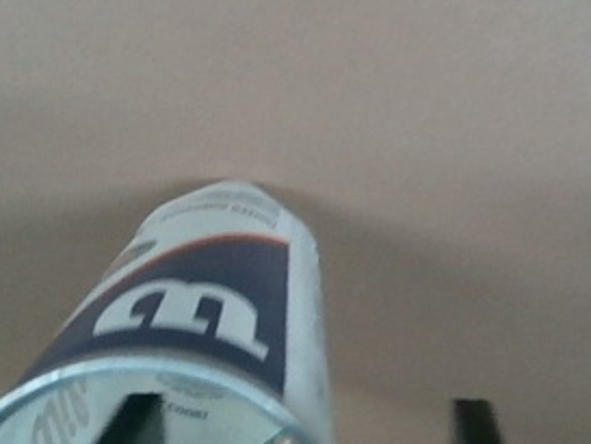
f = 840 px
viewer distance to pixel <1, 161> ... 0.350 m
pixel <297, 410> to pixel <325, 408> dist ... 0.022 m
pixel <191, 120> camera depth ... 0.347 m
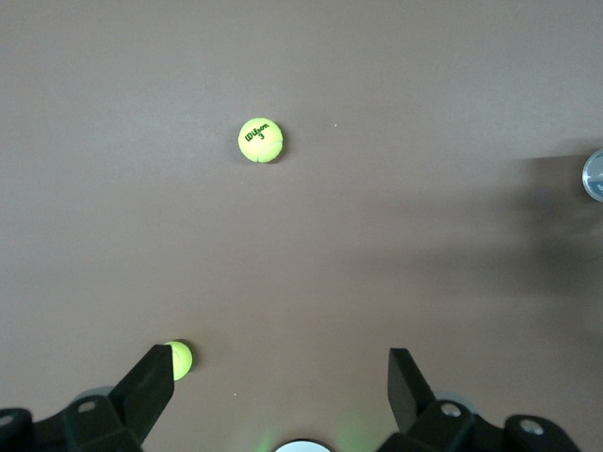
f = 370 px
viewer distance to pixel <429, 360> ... 0.668 m
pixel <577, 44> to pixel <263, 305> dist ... 0.662 m
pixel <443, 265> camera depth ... 0.635 m
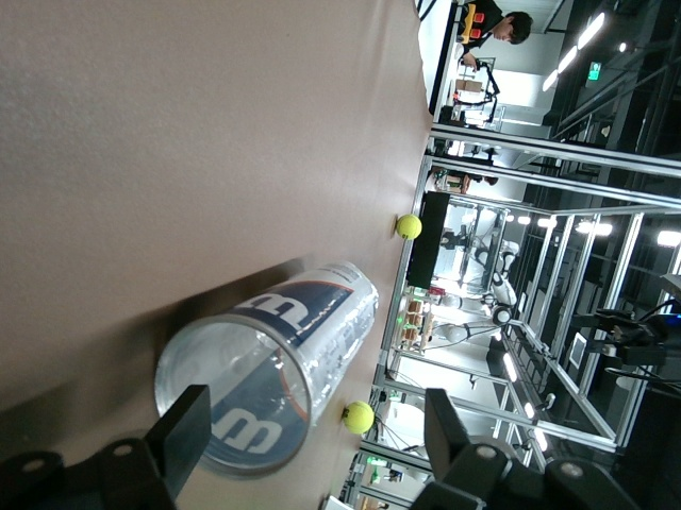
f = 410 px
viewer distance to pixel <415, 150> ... 1.119 m
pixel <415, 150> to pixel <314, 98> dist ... 0.861 m
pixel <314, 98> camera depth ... 0.305 m
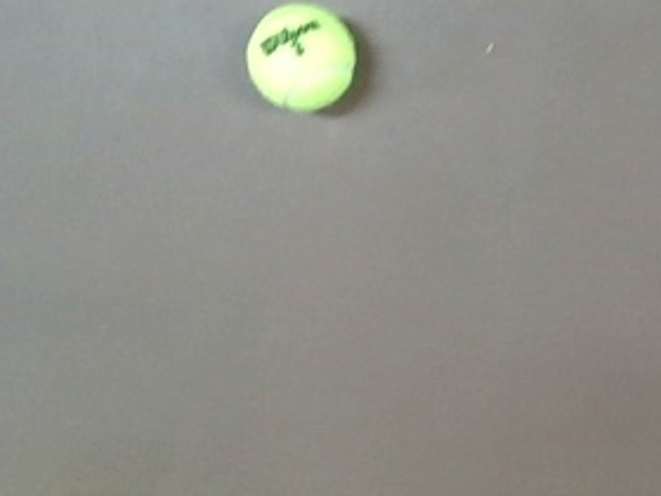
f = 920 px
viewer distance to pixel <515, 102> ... 0.614 m
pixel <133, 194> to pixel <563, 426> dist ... 0.349 m
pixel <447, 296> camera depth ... 0.643 m
